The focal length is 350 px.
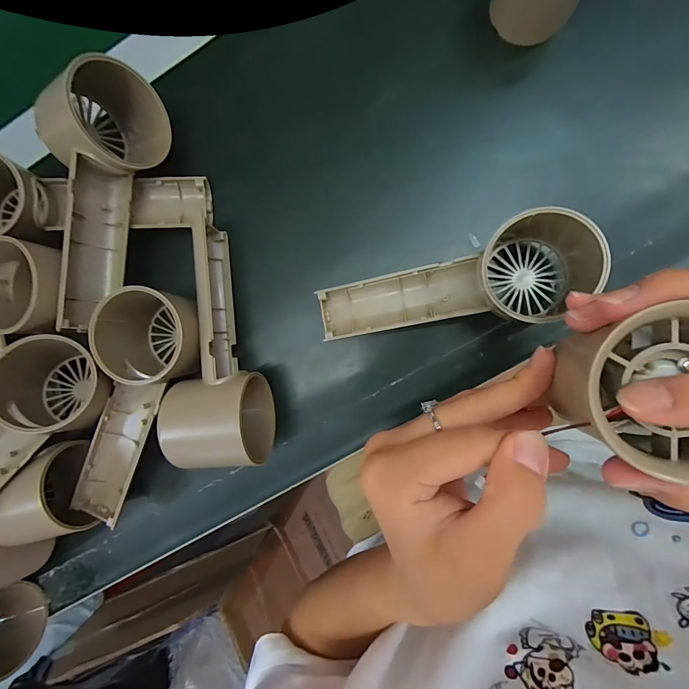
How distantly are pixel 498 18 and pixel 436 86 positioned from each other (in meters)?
0.048

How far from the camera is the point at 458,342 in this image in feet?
0.783

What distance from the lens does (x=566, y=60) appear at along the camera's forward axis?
0.230 metres

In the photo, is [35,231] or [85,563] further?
[85,563]

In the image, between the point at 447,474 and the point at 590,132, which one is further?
the point at 590,132

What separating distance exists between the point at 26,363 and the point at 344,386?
20.6cm

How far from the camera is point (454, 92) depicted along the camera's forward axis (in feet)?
0.813

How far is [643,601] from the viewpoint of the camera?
18.5 cm

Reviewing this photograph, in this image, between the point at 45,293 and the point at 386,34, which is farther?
the point at 386,34

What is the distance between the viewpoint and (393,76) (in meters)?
0.250

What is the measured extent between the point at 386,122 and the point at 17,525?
1.205ft

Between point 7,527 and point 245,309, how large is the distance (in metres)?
0.201

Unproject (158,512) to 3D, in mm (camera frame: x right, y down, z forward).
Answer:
(-138, 125, 262)

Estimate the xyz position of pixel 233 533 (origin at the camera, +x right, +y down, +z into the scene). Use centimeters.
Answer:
(-19.7, 33.6, 62.9)

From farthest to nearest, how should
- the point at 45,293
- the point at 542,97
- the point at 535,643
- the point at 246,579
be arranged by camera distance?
the point at 246,579 > the point at 542,97 > the point at 45,293 > the point at 535,643

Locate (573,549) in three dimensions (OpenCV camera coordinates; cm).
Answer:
(14.5, 13.0, 22.4)

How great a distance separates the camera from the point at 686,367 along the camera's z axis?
11.9 centimetres

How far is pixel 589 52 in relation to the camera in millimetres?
225

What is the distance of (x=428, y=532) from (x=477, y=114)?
0.873 ft

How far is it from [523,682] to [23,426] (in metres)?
0.298

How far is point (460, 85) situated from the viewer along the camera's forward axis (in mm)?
246

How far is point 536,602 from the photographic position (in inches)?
7.96

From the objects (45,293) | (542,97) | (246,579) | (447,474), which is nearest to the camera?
(447,474)
